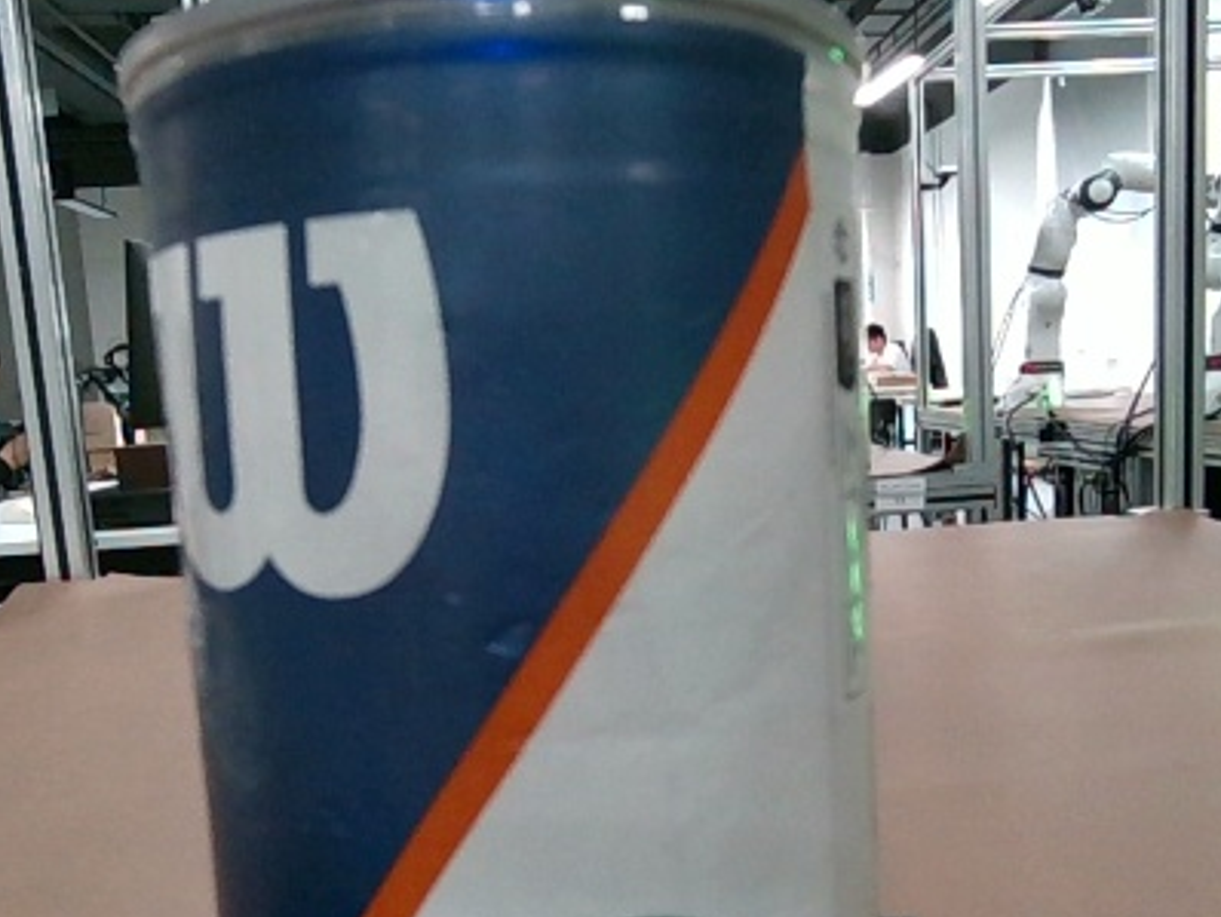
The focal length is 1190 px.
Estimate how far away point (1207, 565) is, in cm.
96.7
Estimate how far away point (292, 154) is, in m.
0.092
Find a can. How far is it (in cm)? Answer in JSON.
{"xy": [504, 213], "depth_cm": 9.0}
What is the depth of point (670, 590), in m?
0.098
